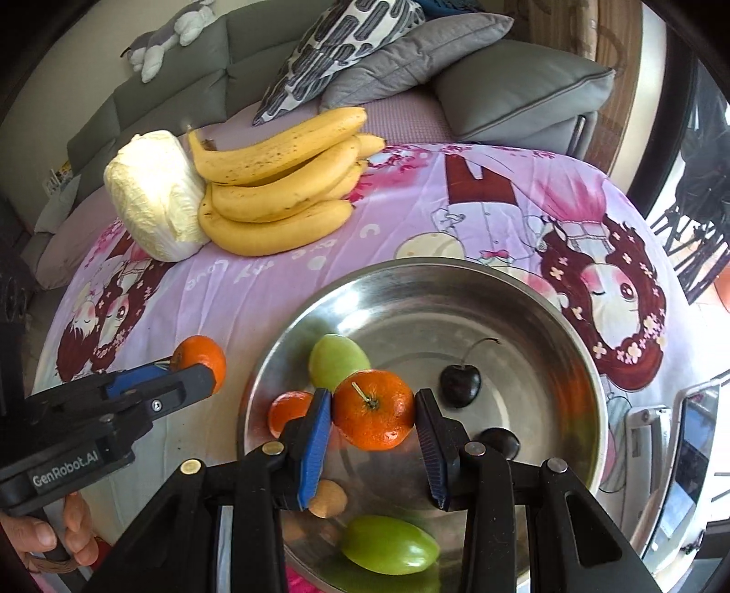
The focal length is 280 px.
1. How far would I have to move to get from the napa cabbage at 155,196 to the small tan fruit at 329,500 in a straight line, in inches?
11.6 in
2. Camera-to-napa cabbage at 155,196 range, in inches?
7.5 in
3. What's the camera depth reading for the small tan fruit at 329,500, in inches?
5.6 in
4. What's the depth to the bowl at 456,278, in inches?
7.5 in
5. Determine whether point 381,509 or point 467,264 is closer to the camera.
point 381,509
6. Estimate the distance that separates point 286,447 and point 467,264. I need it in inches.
6.4 in
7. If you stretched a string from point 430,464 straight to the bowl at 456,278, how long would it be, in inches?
5.5 in
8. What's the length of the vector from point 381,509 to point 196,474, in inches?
5.1 in
